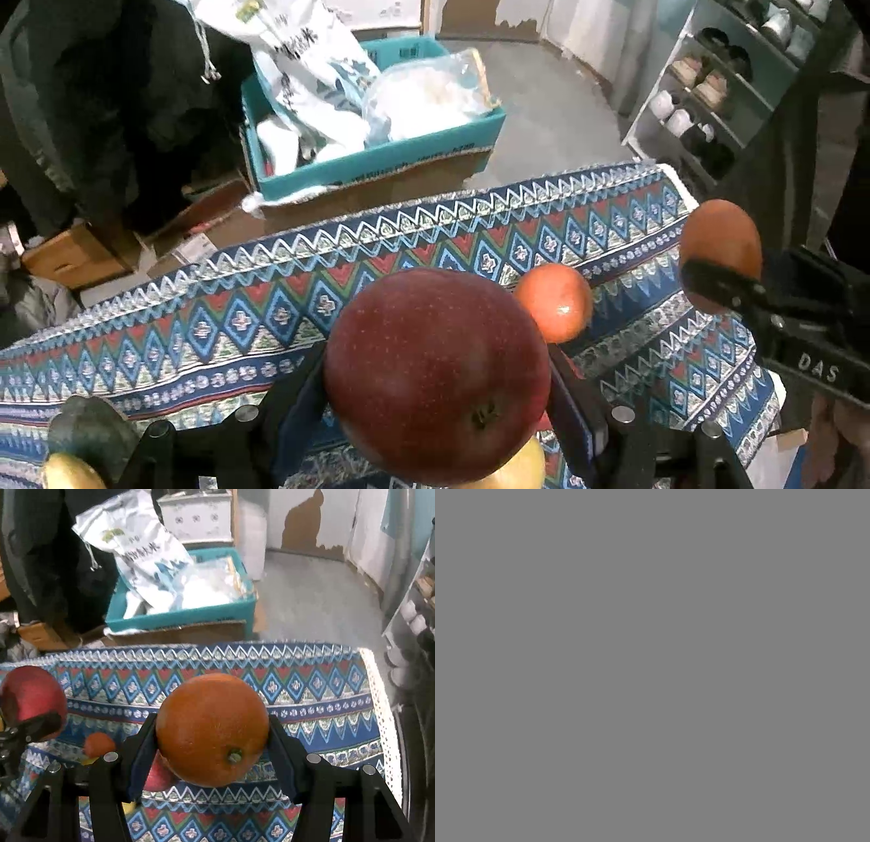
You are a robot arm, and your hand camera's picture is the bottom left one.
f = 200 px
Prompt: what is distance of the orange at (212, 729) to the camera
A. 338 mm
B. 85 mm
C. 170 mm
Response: B

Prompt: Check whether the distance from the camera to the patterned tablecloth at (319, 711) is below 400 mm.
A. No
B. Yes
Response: B

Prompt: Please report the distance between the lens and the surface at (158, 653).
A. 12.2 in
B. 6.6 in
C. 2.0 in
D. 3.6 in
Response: A

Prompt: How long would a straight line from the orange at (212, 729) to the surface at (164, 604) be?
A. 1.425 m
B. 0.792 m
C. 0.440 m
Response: C

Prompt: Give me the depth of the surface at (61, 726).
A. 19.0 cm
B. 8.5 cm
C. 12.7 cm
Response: C

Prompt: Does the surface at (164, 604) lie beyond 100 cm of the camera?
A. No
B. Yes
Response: A

